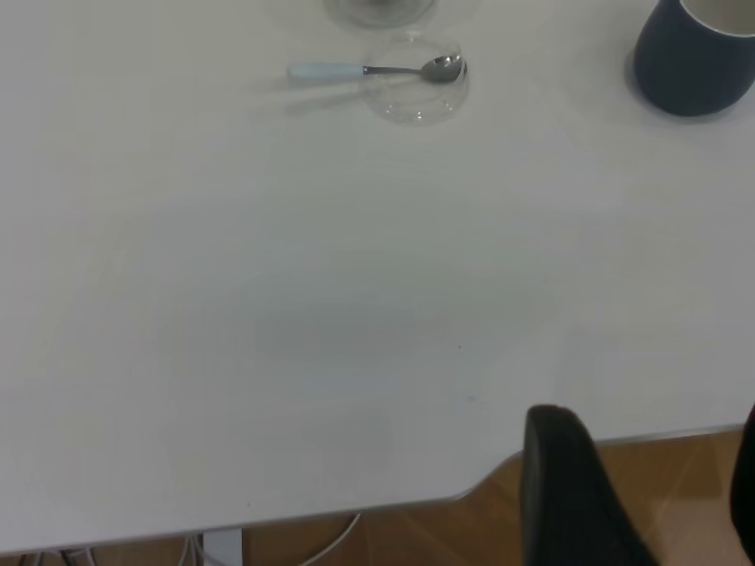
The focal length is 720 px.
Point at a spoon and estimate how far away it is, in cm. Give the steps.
Position in the image: (441, 70)
Edge pixels: (289, 77), (462, 67)
Size in pixels = √((462 - 289)² + (77 - 67)²) = 173 px
Physical size ≈ 14.0 cm
Distance from the camera = focal length · physical size / size in pixels = 720 · 14.0 / 173 = 58.3 cm
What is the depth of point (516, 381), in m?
0.485
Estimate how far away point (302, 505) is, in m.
0.449
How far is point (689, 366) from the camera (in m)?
0.492
